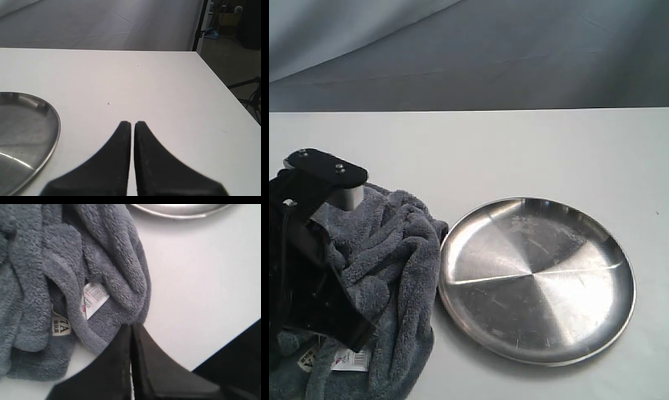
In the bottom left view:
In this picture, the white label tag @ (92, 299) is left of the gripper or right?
left
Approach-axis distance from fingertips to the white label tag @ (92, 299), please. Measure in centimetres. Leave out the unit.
11.7
